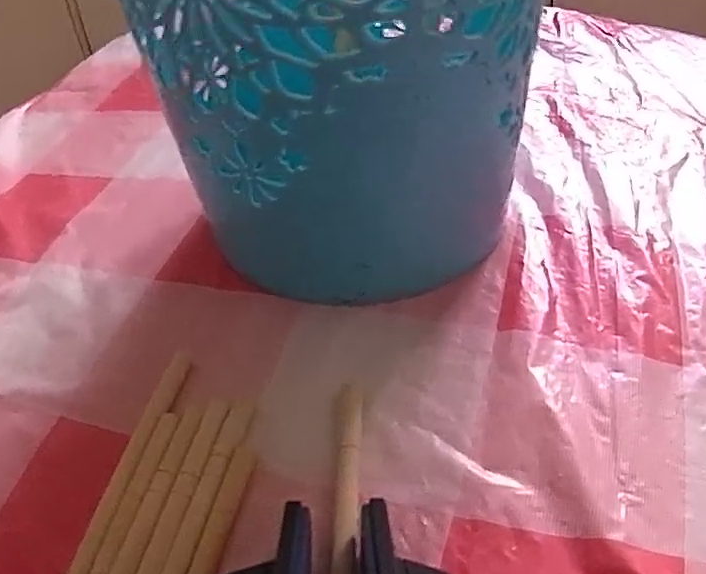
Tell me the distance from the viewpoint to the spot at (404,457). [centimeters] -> 13.8 cm.
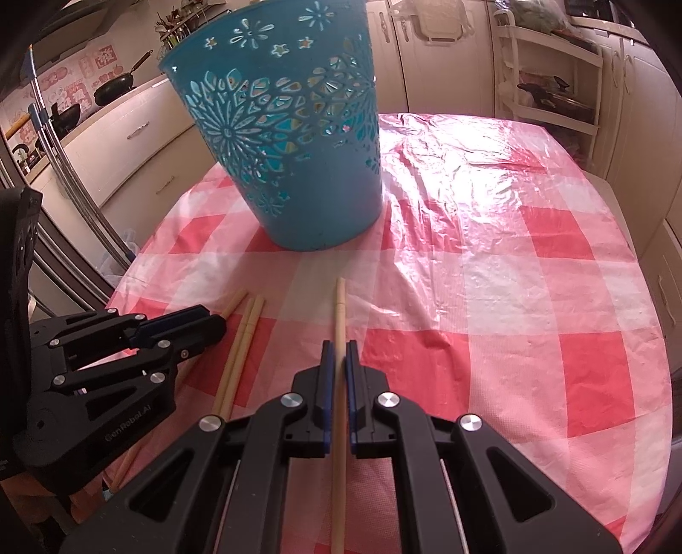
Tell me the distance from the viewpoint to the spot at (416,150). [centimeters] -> 24.4 cm.
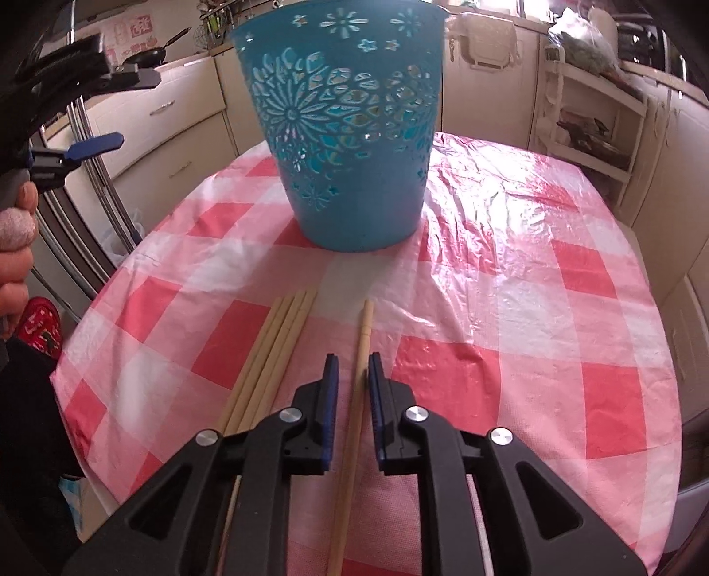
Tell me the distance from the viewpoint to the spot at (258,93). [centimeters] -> 11.0 cm.
